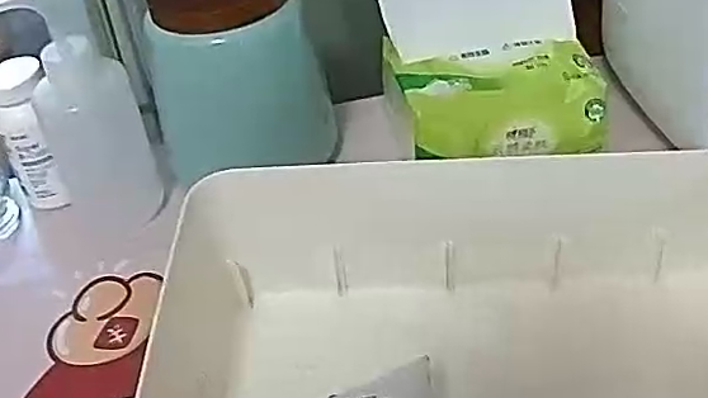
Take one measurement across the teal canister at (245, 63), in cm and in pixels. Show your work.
Actual size ≈ 10.0 cm
Opposite edges: (152, 91), (314, 43)
Apparent size = √((314 - 152)² + (91 - 43)²) = 169 px
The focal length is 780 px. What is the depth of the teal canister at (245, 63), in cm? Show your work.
Depth = focal length × actual size / apparent size = 780 × 10.0 / 169 = 46.2 cm
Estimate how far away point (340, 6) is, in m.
0.554
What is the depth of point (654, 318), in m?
0.384
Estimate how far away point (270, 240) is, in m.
0.406
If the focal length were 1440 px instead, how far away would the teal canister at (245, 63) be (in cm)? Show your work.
Depth = focal length × actual size / apparent size = 1440 × 10.0 / 169 = 85.2 cm
